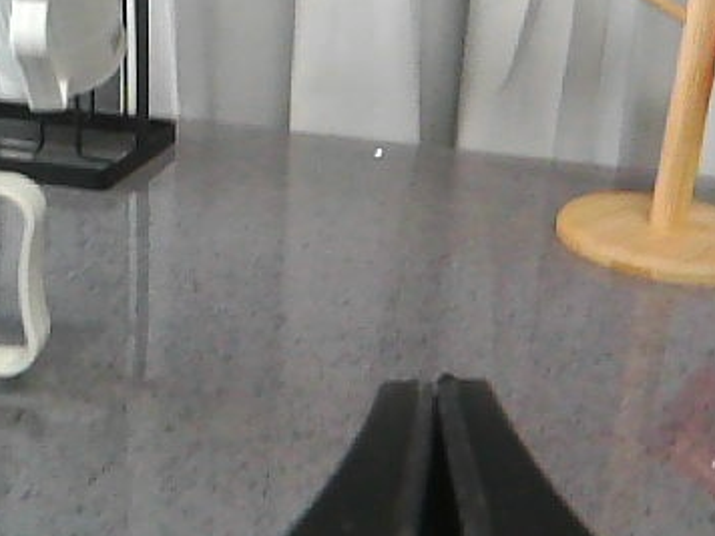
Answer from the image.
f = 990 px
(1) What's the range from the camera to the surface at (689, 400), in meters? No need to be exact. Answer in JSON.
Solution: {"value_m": 0.41}
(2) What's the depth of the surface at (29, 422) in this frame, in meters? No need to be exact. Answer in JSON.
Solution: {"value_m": 0.37}
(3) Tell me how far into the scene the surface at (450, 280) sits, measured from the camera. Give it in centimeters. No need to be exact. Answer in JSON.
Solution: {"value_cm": 52}
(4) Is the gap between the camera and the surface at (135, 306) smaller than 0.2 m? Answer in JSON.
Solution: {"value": false}
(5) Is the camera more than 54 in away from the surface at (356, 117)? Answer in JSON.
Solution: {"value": false}
